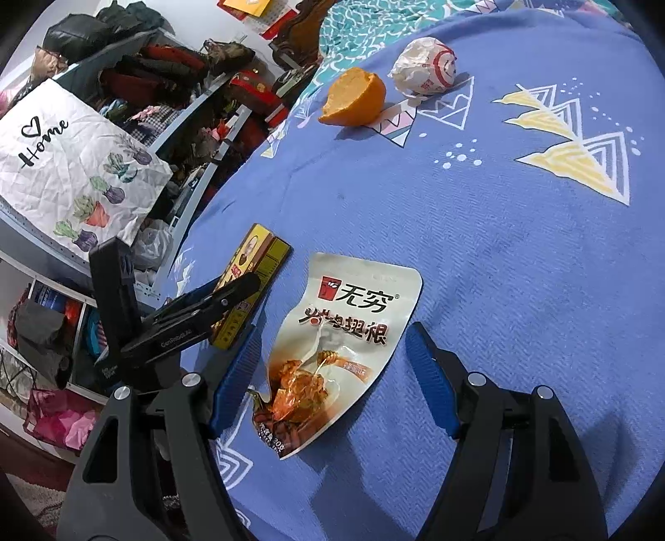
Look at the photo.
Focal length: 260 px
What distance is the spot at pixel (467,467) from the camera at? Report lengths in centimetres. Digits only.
3.9
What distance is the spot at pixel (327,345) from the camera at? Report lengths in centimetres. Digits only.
14.4
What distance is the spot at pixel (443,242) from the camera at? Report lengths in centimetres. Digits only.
13.2
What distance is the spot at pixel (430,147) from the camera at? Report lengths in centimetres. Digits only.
17.3
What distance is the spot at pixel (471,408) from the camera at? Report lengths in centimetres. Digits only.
6.1
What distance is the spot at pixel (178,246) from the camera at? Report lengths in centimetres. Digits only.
100.6
